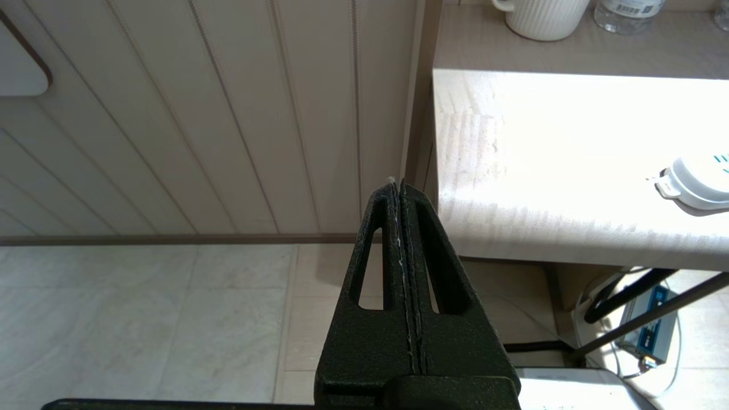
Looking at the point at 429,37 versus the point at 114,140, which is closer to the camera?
the point at 429,37

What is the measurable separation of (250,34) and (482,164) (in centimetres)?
40.7

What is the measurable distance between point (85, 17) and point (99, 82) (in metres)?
0.114

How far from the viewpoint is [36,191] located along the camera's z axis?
86.4 centimetres

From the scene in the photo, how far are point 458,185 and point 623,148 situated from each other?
160 mm

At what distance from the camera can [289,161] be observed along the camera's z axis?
74.4 centimetres

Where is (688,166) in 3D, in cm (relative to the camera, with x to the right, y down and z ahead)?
(25.5, -3.4, 28.9)

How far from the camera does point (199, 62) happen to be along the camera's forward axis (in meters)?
0.569

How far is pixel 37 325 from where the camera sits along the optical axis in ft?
2.957

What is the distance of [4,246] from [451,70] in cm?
131.2

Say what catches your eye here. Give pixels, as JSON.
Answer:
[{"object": "small box", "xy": [649, 326]}]

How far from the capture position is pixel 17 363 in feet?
2.795

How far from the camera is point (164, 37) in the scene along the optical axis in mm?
537

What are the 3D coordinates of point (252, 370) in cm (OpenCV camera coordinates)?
(-24.5, 34.9, 79.7)

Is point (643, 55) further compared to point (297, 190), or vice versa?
point (297, 190)

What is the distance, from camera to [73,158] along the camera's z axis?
756 millimetres

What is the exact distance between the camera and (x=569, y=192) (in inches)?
11.75

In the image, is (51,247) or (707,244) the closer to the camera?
(707,244)
